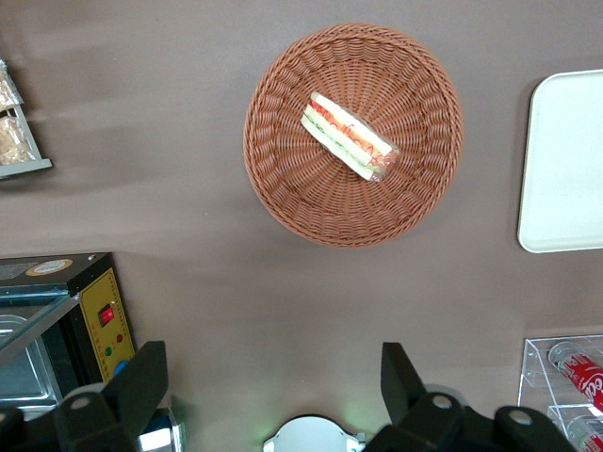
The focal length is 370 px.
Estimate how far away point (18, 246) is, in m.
0.609
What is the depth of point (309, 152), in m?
0.540
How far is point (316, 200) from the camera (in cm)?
56.1
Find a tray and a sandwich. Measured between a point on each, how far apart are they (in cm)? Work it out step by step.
Tray: at (565, 160), depth ≈ 54.2 cm
Sandwich: at (346, 137), depth ≈ 45.0 cm
Offset in the image plane ≈ 33.9 cm
Depth offset = 54.2 − 45.0 = 9.2 cm
Straight-line distance = √(offset in the image plane² + depth offset²) = √(33.9² + 9.2²) = 35.1 cm
